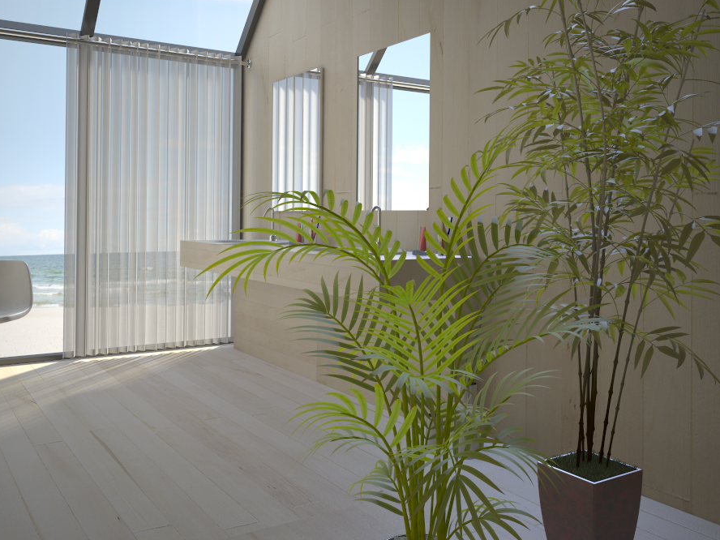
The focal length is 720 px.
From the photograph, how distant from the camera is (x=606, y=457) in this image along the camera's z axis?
81.9 inches

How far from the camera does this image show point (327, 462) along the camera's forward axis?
2.84 m

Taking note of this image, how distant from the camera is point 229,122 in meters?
5.09

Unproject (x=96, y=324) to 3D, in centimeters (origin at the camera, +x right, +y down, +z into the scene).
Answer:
(-172, 35, 473)

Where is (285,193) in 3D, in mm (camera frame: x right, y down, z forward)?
(-141, -145, 1349)

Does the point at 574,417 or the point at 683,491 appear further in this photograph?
the point at 574,417

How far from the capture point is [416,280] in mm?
2993

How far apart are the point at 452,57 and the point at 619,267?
151 cm

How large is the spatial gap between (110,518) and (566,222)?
1887 mm

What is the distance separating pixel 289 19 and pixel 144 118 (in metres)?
1.18

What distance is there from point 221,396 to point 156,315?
1309mm

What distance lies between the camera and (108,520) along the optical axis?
2303mm

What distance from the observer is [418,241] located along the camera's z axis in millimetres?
3396

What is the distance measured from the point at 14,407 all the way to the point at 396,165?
224cm

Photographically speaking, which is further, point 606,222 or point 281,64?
point 281,64

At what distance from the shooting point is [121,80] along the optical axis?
15.3 ft

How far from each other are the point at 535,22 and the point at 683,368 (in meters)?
1.44

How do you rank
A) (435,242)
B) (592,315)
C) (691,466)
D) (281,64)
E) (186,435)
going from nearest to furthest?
(435,242) → (592,315) → (691,466) → (186,435) → (281,64)

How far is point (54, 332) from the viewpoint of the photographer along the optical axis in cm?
1420

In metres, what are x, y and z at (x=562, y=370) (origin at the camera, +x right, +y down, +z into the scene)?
(0.78, 0.39, 2.80)

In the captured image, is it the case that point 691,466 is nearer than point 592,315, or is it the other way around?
point 592,315

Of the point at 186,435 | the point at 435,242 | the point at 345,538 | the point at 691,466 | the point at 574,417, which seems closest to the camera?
the point at 435,242

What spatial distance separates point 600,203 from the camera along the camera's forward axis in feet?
6.61
